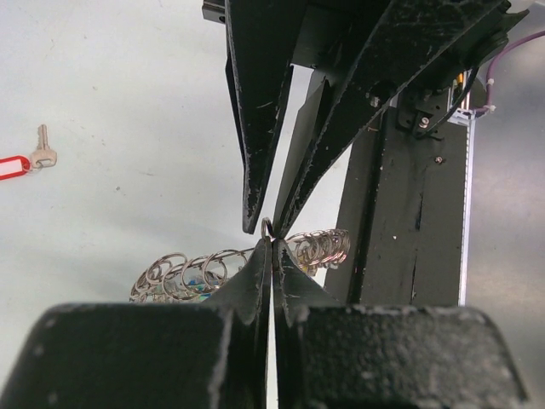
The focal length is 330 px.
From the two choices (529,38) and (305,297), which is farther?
(529,38)

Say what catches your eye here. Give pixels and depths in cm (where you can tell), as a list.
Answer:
- keyring (183, 274)
- red tag (12, 167): 35.0 cm
- key (41, 156): 36.0 cm

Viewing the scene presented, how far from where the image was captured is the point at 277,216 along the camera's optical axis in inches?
5.98

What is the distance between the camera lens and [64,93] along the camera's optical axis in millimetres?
388

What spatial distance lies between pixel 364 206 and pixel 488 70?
32.3cm

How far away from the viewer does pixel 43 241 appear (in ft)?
1.093

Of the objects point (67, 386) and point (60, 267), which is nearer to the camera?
point (67, 386)

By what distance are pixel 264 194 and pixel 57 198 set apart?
12.17 inches

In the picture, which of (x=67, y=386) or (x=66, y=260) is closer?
(x=67, y=386)

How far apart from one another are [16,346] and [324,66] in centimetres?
35.7

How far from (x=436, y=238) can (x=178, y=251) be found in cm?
30.4

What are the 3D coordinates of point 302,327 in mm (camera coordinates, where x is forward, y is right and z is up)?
(37, 3, -13)

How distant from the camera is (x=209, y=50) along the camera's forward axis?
0.441 metres

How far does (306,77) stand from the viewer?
0.458 m

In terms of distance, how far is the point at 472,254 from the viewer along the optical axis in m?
0.408

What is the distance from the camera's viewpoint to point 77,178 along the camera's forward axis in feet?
1.178

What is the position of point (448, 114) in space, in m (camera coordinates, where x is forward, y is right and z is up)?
(0.452, 0.237, 0.126)

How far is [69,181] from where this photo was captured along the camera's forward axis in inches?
14.03
